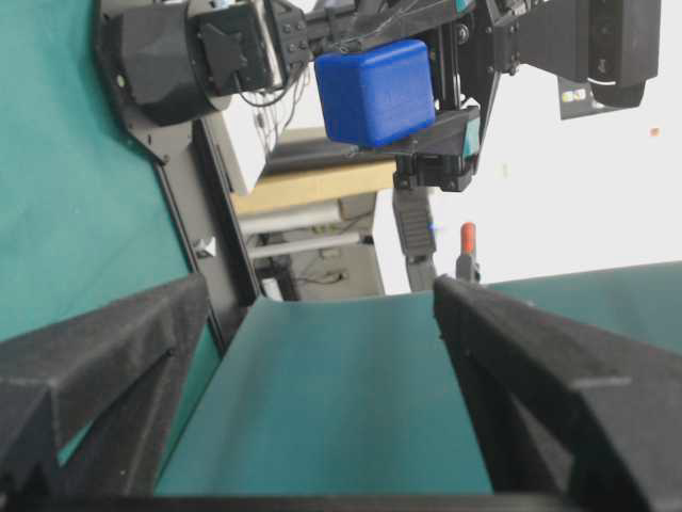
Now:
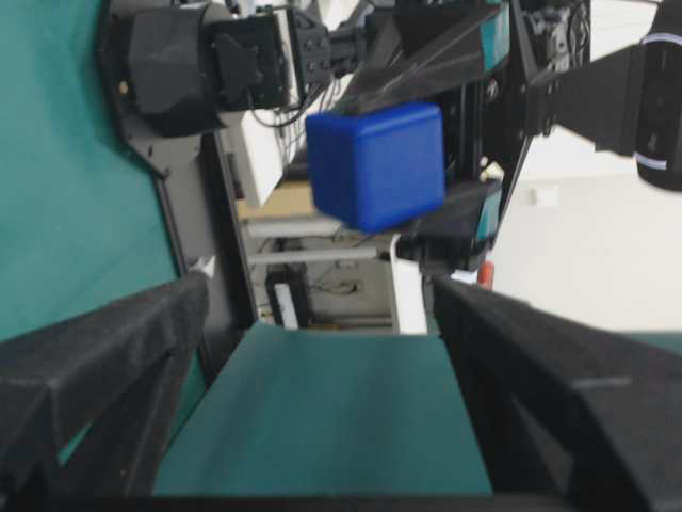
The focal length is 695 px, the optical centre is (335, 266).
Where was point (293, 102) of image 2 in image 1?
[277, 83]
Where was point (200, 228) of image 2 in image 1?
[199, 212]
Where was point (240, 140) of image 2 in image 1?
[223, 132]
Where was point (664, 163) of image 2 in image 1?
[613, 82]
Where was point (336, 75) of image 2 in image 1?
[314, 54]
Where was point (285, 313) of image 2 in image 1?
hidden
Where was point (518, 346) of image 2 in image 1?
on the gripper
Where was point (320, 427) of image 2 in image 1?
[330, 383]
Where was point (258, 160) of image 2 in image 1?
[242, 149]
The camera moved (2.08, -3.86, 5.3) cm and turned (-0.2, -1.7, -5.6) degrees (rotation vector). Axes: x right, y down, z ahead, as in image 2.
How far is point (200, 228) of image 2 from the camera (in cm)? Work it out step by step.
In image 1: (199, 212)
Lens distortion: small
Corrected for the turn = (199, 212) rotated by (0.2, 1.7, 5.6) degrees = (226, 198)
Disparity in y = 198 − 228 = -30 px
Pixels from centre = 198 − 266 = -68 px
Depth = (focal length × move down − pixels from centre × move ahead) ÷ disparity = (695 × (-3.86) − (-68) × 5.3) ÷ (-30) = (-2682.7 − (-360.4)) ÷ (-30) = -2322.3 ÷ (-30) = 77.4 cm
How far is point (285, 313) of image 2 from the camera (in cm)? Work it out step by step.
In image 1: hidden, so can't triangulate
Depth ≈ 211.7 cm
